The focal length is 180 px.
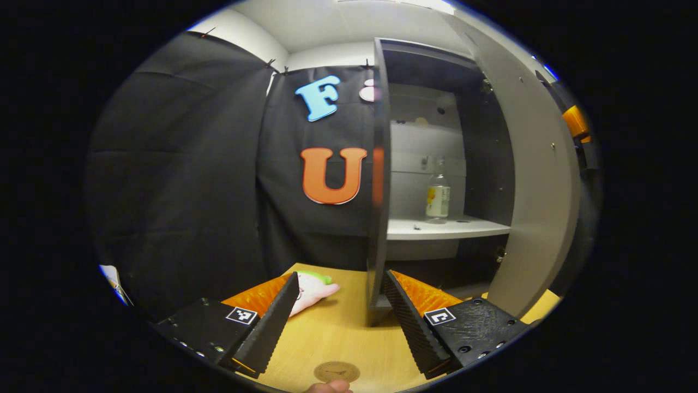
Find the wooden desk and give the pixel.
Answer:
(338, 332)

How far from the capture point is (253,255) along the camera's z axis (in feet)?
2.413

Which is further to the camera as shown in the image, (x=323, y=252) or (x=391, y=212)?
(x=323, y=252)

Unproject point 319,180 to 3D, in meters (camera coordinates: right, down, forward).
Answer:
(-0.119, -0.091, 0.746)

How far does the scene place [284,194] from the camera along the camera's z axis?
76.7 cm

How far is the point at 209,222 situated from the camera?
54.3 cm

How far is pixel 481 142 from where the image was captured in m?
0.404

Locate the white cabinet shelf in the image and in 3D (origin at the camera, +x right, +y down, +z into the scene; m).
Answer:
(446, 228), at (0.214, 0.072, 0.327)

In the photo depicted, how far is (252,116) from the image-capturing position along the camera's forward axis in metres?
0.683

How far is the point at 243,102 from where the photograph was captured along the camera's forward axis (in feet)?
2.007

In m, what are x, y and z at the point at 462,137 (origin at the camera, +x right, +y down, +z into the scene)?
(0.433, -0.263, 0.515)

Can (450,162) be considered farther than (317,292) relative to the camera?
Yes

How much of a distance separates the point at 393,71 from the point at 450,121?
299 mm

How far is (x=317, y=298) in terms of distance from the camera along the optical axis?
0.415 meters

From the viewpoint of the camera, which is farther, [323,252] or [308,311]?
[323,252]

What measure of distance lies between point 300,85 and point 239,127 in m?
0.456

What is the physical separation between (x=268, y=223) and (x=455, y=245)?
827 mm

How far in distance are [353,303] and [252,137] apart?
89.6 cm

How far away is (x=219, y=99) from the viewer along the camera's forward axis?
1.578 feet
